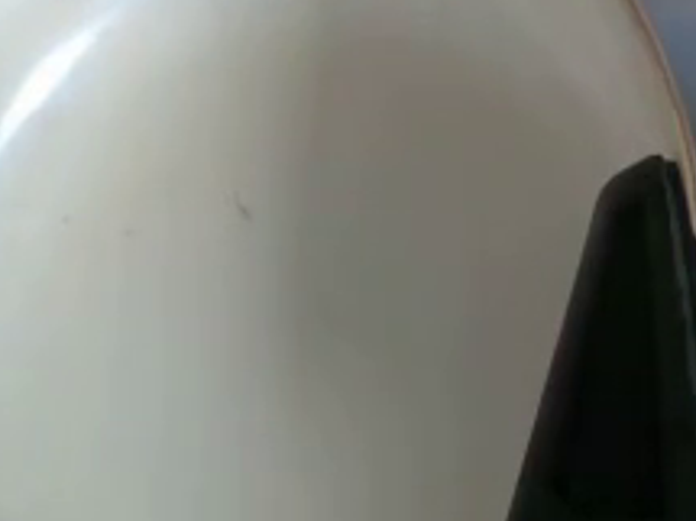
real distance the spot at pixel <428, 88> to the spot at pixel <500, 454> - 6 centimeters.
the spot at pixel <14, 351> range from camera - 20 centimeters.
depth at the spot at pixel <428, 88> - 17 centimeters.
the spot at pixel <357, 260> distance from lens - 17 centimeters.
the spot at pixel <496, 454> distance from viewpoint - 16 centimeters.
